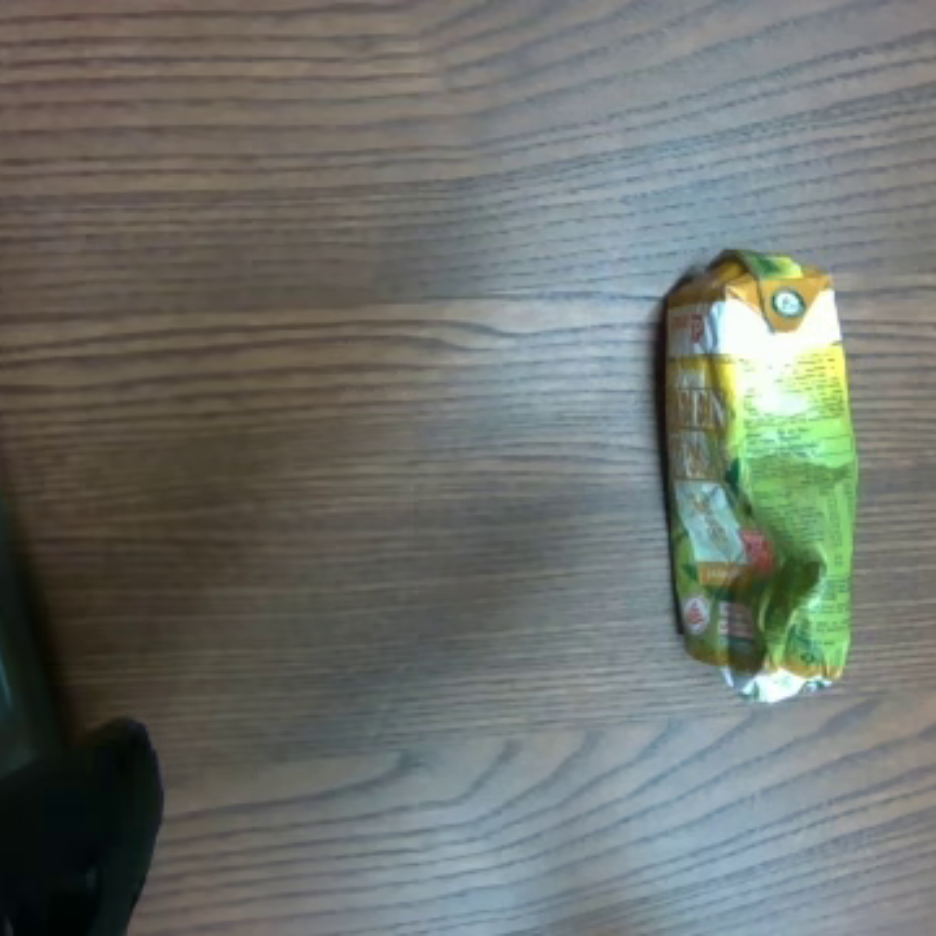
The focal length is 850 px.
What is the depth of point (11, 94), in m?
0.265
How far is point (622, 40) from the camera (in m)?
0.287
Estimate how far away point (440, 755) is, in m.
0.311
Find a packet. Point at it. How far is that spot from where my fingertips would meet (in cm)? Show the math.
Where the fingertips would meet: pixel (580, 769), depth ≈ 9.5 cm
Packet: pixel (760, 443), depth ≈ 25.8 cm
Ahead = object depth - fingertip depth = 25.8 - 9.5 = 16.3 cm
Right of the fingertips ≈ 5.3 cm
Down from the fingertips ≈ -4.2 cm
Distance = sqrt(ahead^2 + right^2 + down^2) = sqrt(16.3^2 + 5.3^2 + (-4.2)^2) = 17.6 cm
